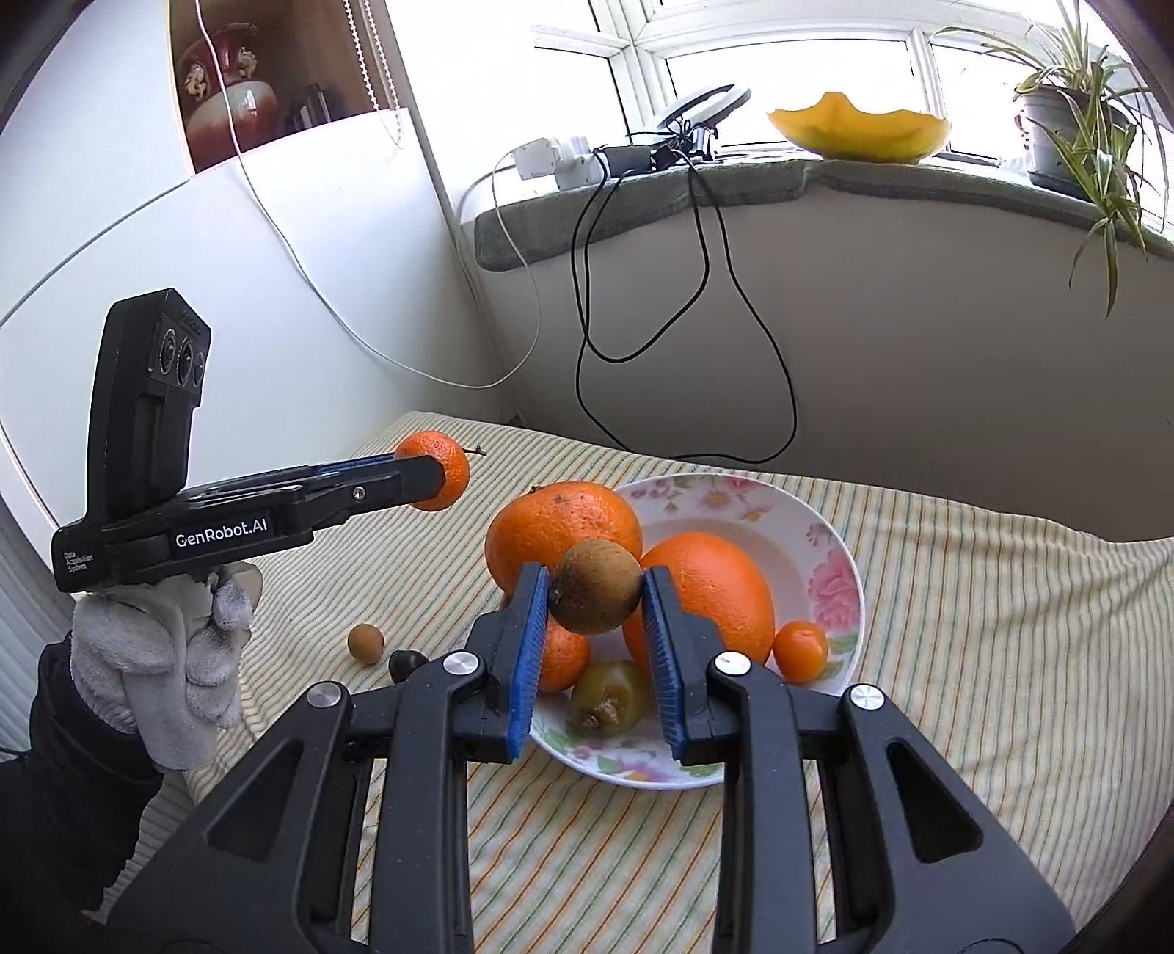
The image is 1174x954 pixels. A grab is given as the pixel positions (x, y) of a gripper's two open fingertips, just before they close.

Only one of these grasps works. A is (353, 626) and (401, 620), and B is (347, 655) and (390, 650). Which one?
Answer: B

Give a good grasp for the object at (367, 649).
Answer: [[348, 672], [393, 622]]

